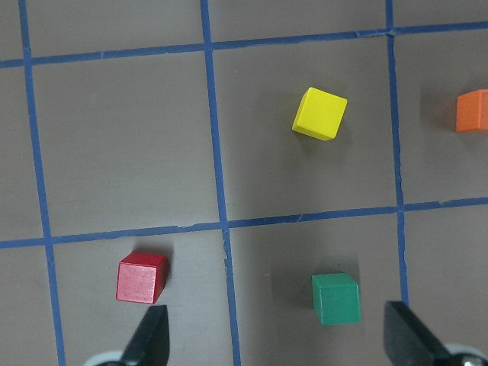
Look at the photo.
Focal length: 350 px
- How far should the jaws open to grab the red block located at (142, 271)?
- 2.4 in
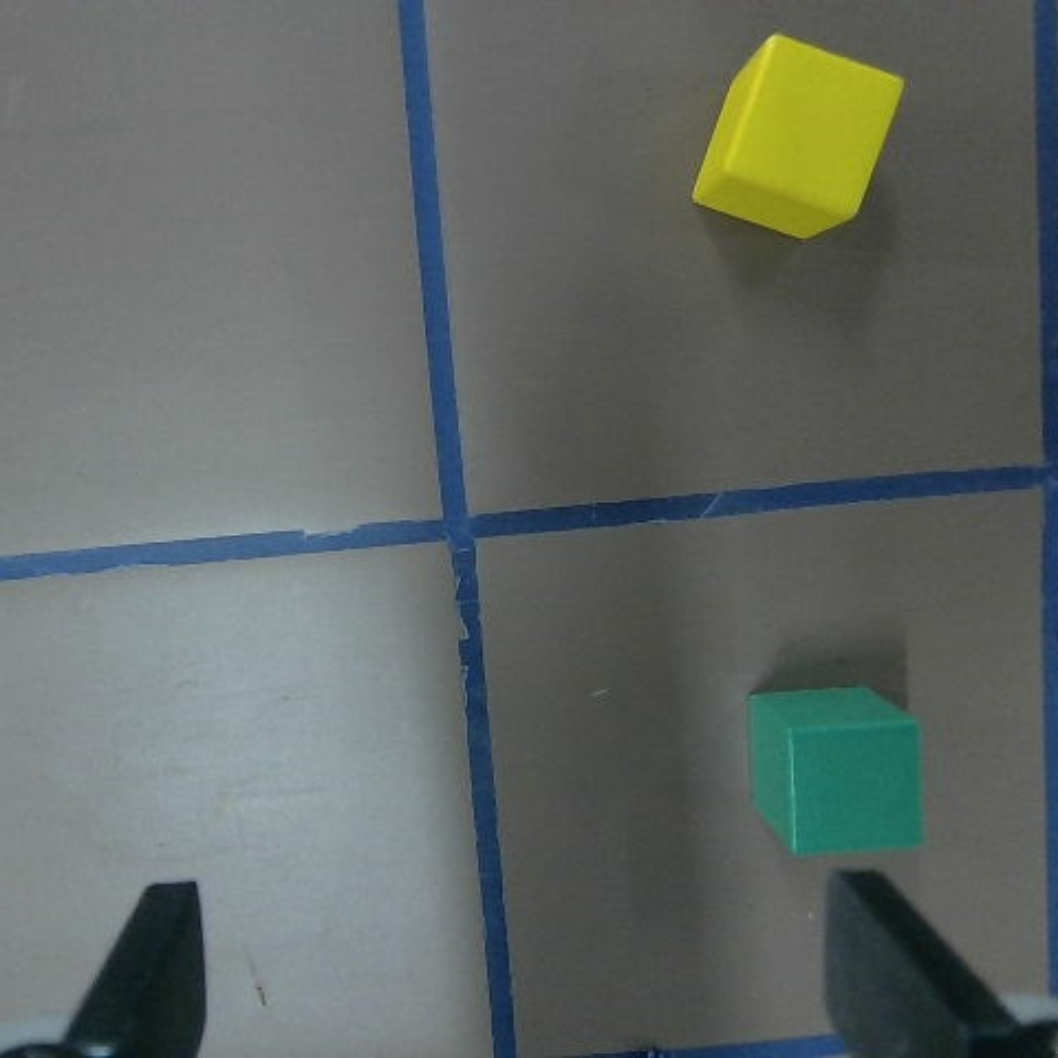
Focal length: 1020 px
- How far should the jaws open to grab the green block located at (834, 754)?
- 2.5 in
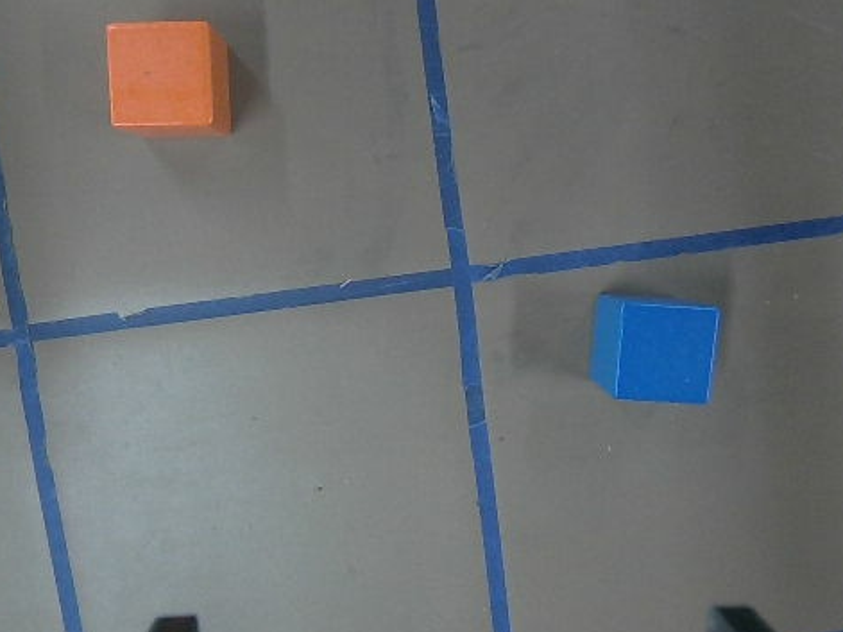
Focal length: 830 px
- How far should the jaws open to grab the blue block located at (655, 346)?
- 2.4 in
